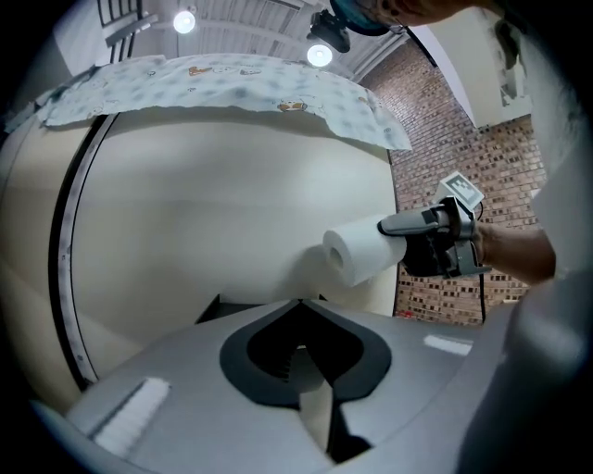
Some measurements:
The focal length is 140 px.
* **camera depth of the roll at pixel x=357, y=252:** 169 millimetres
